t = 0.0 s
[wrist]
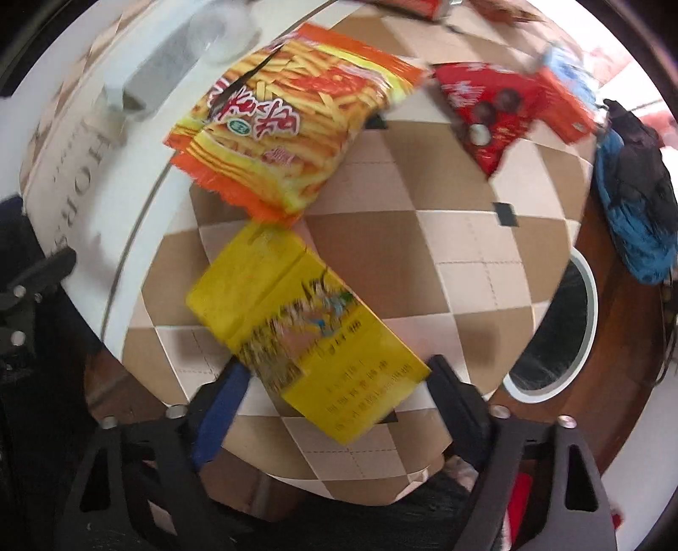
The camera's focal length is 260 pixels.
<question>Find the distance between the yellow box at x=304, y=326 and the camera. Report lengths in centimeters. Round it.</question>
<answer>Around 10 cm.</answer>
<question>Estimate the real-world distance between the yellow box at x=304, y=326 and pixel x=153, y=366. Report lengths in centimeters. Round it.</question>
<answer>Around 10 cm.</answer>
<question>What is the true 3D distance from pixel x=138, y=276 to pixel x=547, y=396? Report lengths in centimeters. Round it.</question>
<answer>Around 48 cm.</answer>
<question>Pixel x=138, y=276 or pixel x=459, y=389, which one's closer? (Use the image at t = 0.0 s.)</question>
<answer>Pixel x=459, y=389.</answer>
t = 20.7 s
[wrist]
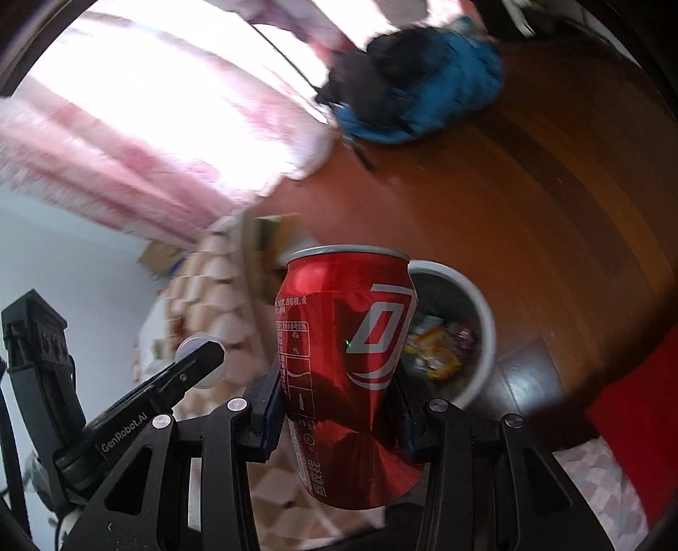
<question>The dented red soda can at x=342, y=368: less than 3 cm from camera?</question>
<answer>No.</answer>
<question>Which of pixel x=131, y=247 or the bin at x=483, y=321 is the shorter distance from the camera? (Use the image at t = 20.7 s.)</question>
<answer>The bin at x=483, y=321.</answer>
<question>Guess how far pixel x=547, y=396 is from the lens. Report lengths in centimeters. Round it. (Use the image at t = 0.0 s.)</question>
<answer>Around 27 cm.</answer>
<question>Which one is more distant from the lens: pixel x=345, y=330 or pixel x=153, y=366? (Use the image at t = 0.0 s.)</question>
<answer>Pixel x=153, y=366.</answer>
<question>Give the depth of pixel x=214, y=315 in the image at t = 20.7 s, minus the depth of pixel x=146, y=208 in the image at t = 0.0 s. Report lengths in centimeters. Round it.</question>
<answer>25 cm.</answer>
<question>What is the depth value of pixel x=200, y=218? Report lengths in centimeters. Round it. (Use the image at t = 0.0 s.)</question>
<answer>Around 11 cm.</answer>
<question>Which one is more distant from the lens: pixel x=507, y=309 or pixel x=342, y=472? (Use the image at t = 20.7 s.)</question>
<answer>Pixel x=507, y=309.</answer>
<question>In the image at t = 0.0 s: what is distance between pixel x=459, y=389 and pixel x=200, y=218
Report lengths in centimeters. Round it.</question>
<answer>Around 13 cm.</answer>
